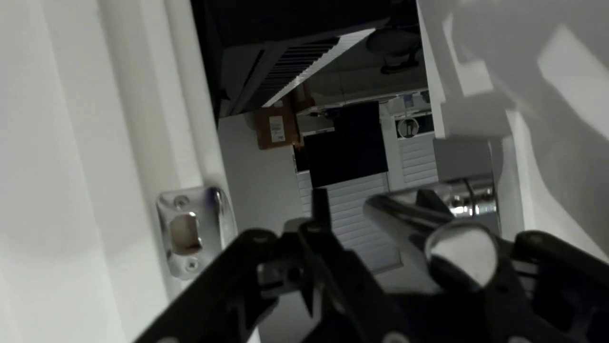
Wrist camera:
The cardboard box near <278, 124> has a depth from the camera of 3.007 m.
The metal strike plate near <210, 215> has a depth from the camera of 0.220 m.
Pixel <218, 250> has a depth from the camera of 0.221 m.
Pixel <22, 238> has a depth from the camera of 0.198 m.
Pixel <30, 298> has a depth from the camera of 0.200 m.
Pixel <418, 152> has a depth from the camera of 3.733 m.
